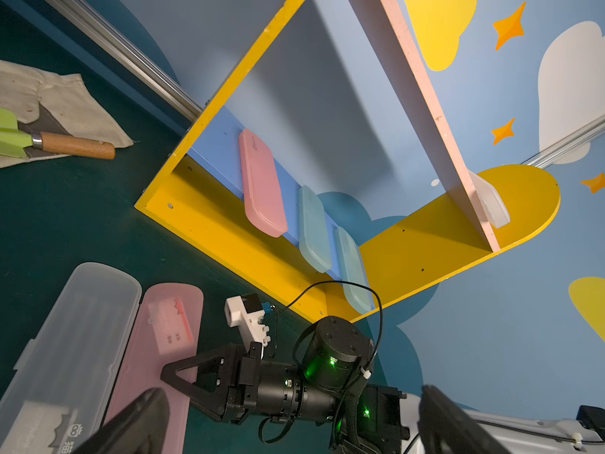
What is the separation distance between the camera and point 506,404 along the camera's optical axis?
2.086 feet

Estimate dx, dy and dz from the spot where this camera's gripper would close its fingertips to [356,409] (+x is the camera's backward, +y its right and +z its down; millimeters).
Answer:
(-170, 60, 125)

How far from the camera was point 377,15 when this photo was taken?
310mm

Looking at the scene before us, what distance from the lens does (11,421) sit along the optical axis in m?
0.184

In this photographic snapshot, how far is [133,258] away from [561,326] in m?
0.949

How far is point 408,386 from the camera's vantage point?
78.5cm

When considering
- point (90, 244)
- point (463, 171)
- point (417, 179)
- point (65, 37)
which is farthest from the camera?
point (417, 179)

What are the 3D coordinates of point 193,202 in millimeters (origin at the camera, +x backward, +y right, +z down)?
(-477, -207, -40)

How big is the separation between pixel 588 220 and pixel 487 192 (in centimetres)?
55.8

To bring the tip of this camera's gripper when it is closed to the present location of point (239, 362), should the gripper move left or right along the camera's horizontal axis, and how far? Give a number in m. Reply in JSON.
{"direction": "left", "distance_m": 0.069}

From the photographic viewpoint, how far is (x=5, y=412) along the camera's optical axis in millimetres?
184

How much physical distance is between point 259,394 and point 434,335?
0.735 metres

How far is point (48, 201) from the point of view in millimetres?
303

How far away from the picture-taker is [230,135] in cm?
44.0

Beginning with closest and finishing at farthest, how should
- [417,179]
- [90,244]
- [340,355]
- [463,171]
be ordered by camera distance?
[340,355], [90,244], [463,171], [417,179]

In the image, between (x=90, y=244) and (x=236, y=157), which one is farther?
(x=236, y=157)

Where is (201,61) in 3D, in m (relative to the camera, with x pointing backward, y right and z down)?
(-0.511, -0.197, -0.298)

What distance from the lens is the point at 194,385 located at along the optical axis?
0.263m

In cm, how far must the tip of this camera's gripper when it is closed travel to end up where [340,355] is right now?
18.6

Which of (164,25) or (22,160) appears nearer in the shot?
(22,160)

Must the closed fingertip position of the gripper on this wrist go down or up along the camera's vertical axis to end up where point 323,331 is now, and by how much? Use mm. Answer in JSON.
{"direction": "down", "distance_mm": 50}

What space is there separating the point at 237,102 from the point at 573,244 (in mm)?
917

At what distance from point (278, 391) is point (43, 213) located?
338mm

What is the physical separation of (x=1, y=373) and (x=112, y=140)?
1.083ft

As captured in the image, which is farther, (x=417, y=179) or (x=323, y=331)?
(x=417, y=179)

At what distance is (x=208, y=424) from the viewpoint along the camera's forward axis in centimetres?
30.8

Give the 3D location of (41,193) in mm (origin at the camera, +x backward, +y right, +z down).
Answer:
(-301, -317, -37)
